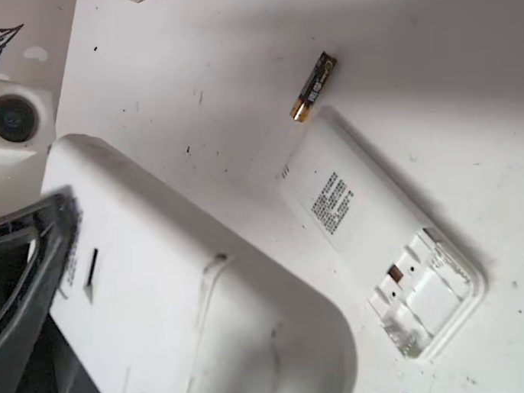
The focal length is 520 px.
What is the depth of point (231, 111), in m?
0.379
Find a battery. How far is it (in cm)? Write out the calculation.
Position in the image: (314, 88)
Opposite edges: (296, 121), (330, 56)
Size in the image = sqrt((330 - 296)^2 + (121 - 56)^2) = 73 px
Physical size ≈ 4.3 cm
Depth = focal length * physical size / size in the image = 520 * 4.3 / 73 = 30.6 cm
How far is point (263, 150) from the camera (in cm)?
34.9
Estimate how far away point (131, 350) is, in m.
0.127
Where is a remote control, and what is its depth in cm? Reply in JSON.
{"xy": [363, 210], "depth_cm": 26.4}
